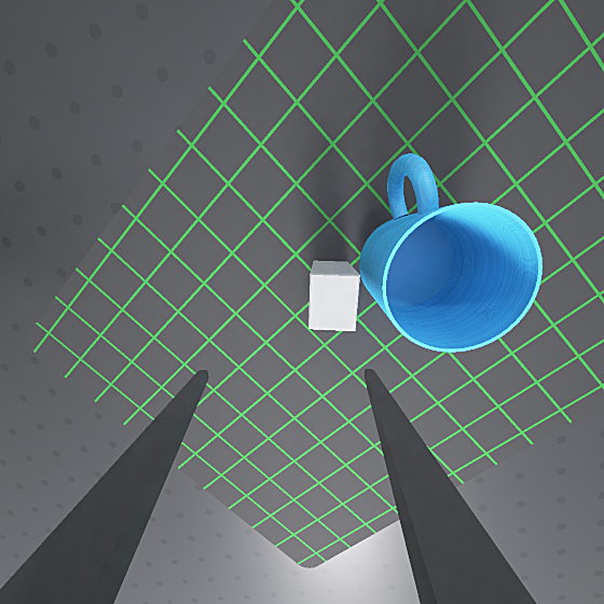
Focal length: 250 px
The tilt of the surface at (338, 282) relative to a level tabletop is 0 deg.
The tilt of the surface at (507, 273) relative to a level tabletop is 90 deg.
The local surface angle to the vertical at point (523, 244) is 0 deg.
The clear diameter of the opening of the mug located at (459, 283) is 70 millimeters.
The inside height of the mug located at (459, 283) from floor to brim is 77 millimeters.
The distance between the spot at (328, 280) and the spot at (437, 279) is 107 millimeters.
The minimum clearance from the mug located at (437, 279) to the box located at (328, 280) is 9 millimeters.
